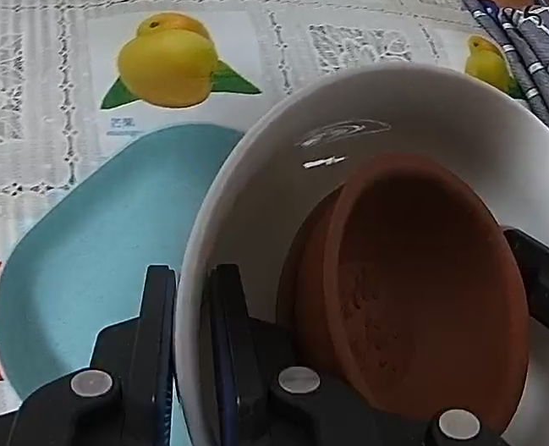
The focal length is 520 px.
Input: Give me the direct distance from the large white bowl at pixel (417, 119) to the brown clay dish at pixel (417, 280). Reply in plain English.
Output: The distance is about 0.043 metres.
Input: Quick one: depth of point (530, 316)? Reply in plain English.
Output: About 0.135 metres.
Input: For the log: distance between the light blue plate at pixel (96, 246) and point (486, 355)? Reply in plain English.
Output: roughly 0.150 metres
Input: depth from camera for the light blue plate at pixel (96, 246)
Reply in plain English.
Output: Maybe 0.201 metres.
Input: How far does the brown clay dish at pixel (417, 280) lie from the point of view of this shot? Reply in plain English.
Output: 0.137 metres.
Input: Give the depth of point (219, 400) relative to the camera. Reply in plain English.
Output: Approximately 0.086 metres.
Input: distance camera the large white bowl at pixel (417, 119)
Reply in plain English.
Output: 0.133 metres or so.
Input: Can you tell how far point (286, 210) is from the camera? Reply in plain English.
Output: Looks like 0.120 metres.
